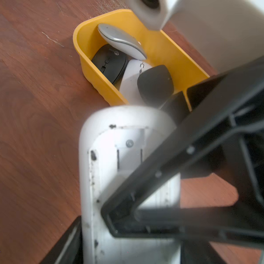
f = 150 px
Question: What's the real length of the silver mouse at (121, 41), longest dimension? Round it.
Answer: Based on the photo, the length of the silver mouse at (121, 41) is estimated at 10 centimeters.

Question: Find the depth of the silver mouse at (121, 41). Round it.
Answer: Along the camera's viewing axis, the silver mouse at (121, 41) is 26 centimeters out.

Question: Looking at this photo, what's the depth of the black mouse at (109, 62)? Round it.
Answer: The range from the camera to the black mouse at (109, 62) is 28 centimeters.

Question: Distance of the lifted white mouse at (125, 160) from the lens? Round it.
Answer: The distance from the camera to the lifted white mouse at (125, 160) is 8 centimeters.

